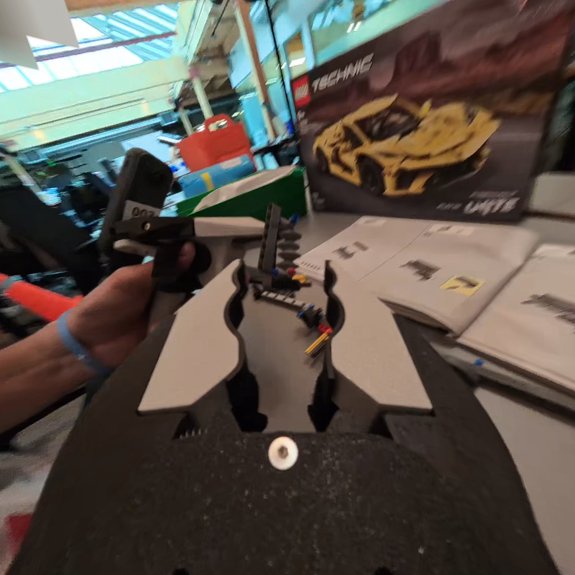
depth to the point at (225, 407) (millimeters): 70
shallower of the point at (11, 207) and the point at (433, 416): point at (433, 416)
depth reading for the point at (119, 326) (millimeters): 209
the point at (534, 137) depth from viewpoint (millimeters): 281
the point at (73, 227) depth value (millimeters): 1303
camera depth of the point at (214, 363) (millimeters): 73
